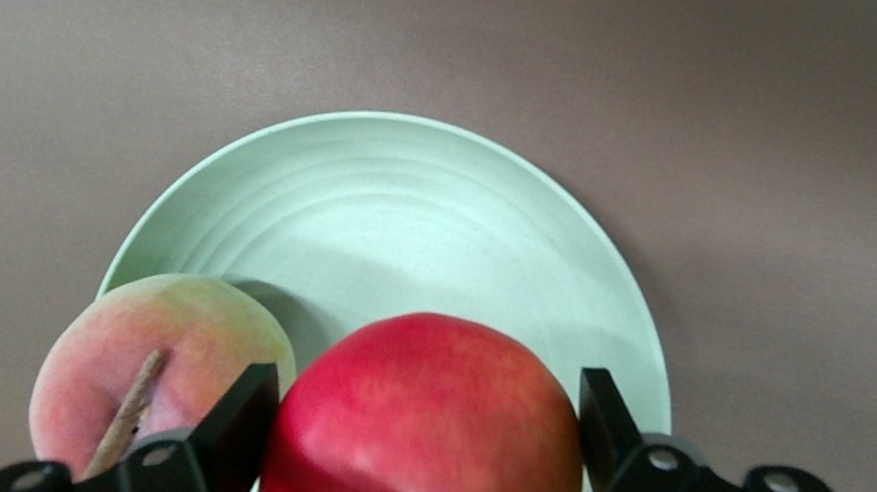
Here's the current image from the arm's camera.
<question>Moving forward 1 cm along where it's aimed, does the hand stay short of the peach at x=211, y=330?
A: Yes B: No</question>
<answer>A</answer>
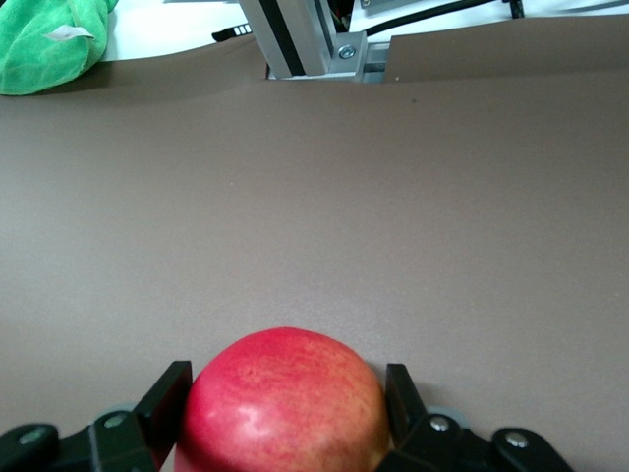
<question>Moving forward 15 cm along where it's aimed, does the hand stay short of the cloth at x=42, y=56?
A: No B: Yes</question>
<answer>B</answer>
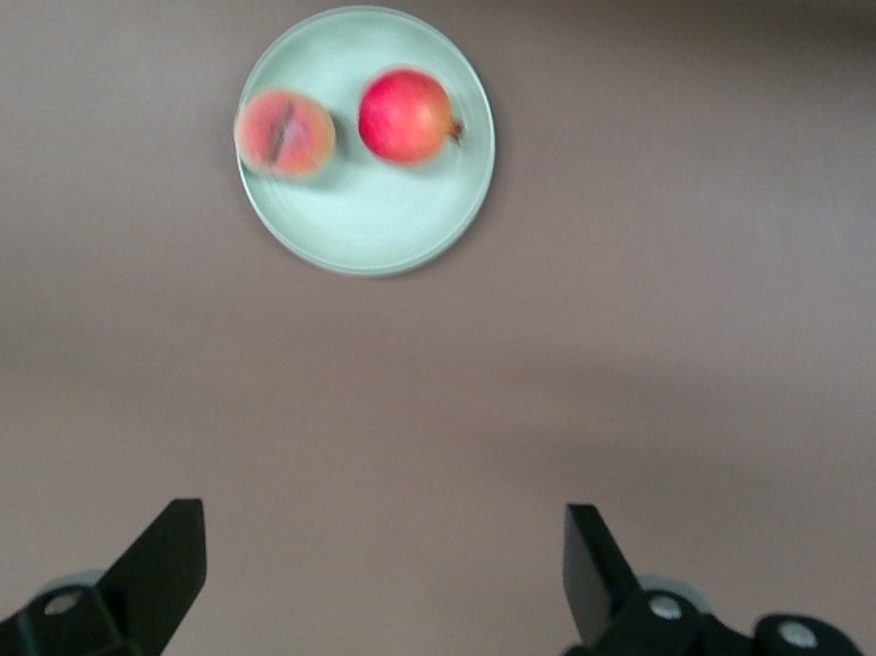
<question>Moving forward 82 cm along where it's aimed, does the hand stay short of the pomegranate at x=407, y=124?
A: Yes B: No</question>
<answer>B</answer>
